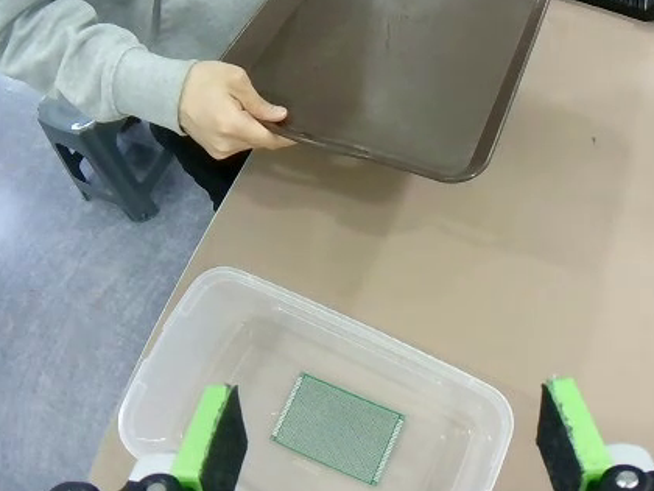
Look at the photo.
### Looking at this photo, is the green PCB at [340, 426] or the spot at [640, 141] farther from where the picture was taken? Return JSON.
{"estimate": "spot at [640, 141]"}

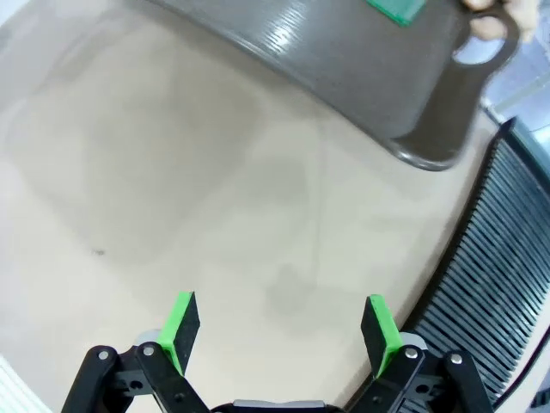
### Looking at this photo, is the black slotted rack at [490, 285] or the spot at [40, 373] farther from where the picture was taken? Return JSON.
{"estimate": "black slotted rack at [490, 285]"}

